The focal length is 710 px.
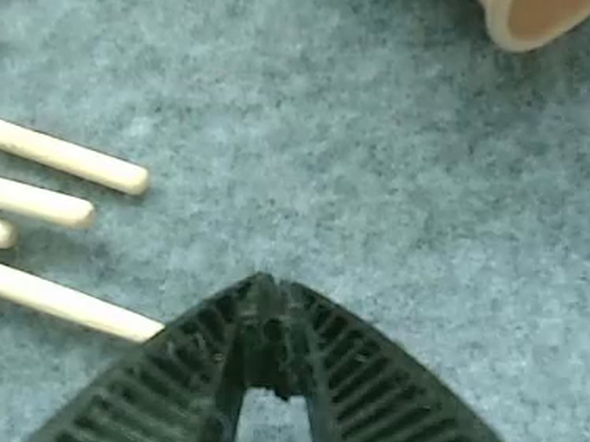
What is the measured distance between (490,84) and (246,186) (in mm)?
53

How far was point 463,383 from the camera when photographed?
0.14 m

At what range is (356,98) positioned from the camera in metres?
0.14

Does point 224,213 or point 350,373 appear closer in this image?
point 350,373

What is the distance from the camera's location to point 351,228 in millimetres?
140

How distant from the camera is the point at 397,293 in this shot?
13.8cm

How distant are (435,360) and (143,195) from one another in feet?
0.22

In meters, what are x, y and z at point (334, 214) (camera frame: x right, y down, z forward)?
(0.008, -0.001, 0.141)

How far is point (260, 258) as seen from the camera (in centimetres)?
14.2

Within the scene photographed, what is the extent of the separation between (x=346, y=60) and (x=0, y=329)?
89mm

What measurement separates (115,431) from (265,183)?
0.07 m

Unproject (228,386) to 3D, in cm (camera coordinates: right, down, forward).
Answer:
(-0.9, 2.3, 10.3)

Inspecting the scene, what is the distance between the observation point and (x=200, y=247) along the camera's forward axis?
144 mm

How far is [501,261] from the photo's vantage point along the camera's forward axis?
13.6cm

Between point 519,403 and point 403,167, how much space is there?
0.05 metres

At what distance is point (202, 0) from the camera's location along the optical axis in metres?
0.15

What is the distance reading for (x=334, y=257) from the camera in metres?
0.14

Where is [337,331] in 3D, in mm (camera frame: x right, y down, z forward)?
(7, 17, 111)

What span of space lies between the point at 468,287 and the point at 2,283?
90 millimetres

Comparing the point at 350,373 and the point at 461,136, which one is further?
the point at 461,136
